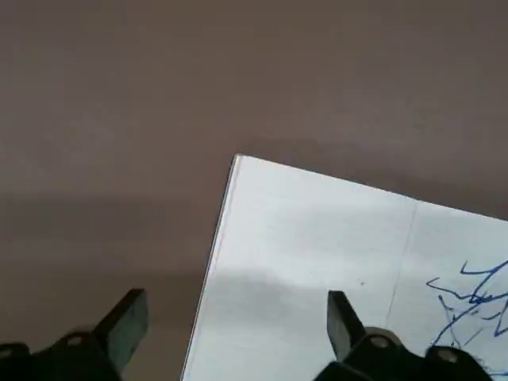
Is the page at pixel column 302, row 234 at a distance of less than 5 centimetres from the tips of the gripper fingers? no
